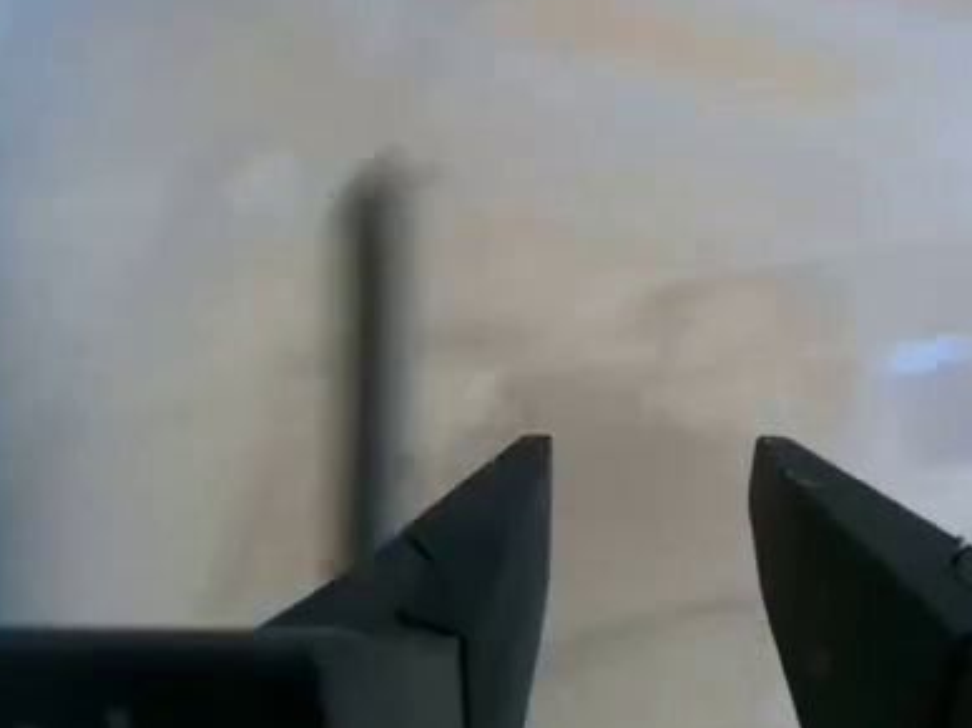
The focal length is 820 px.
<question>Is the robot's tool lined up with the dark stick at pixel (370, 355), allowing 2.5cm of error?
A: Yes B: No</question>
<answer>B</answer>
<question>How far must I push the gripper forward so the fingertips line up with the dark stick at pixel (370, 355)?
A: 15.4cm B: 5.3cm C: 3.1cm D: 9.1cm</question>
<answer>B</answer>
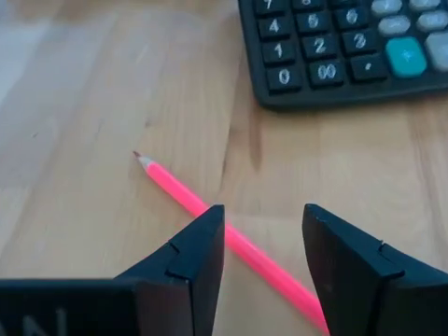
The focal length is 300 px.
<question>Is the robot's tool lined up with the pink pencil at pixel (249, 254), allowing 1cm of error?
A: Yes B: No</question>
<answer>B</answer>
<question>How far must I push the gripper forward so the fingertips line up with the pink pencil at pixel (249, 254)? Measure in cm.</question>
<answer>1.1cm</answer>
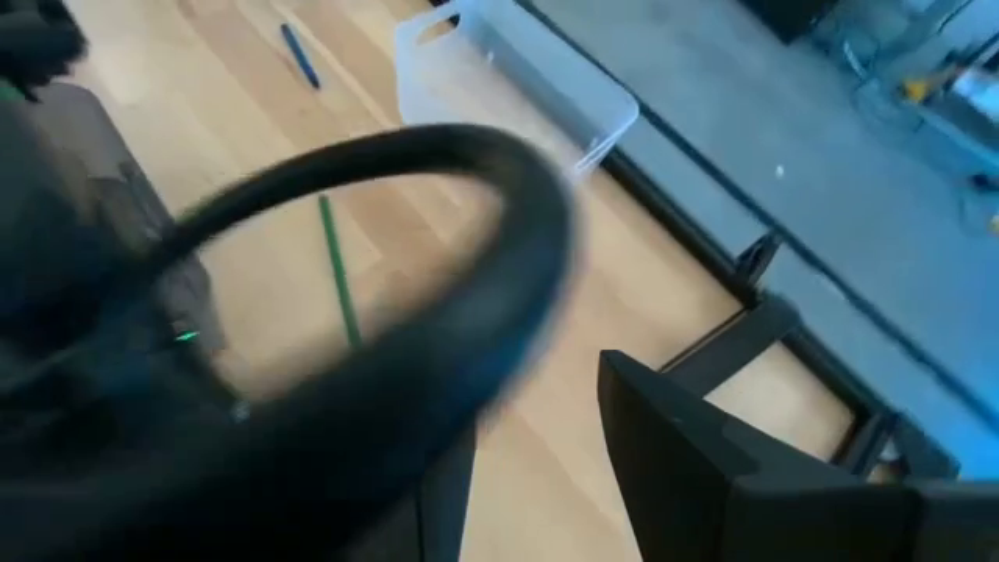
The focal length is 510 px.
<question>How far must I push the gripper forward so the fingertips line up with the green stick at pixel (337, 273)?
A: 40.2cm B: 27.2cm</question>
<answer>B</answer>
